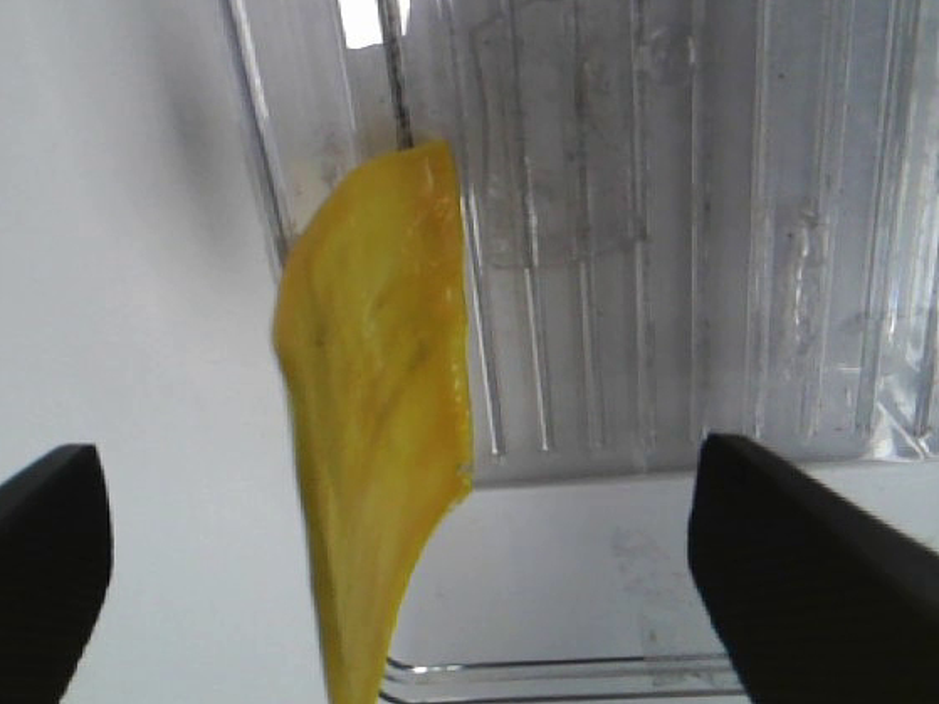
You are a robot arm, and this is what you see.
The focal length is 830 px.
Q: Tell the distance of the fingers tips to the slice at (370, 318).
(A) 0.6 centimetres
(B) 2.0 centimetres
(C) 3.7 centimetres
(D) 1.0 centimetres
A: (C) 3.7 centimetres
